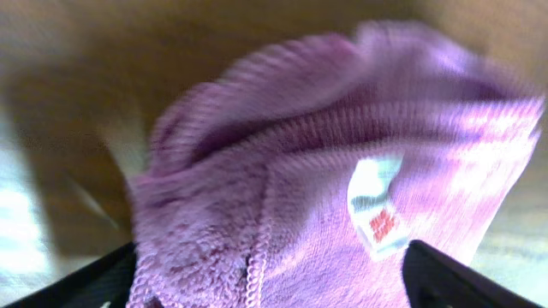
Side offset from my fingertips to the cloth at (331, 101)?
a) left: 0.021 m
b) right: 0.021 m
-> b
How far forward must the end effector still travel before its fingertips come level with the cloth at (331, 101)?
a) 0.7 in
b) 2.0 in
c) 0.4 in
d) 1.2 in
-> d
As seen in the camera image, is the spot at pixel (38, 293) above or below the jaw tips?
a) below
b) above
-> a
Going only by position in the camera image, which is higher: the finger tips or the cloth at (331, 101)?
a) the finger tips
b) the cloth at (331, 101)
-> b
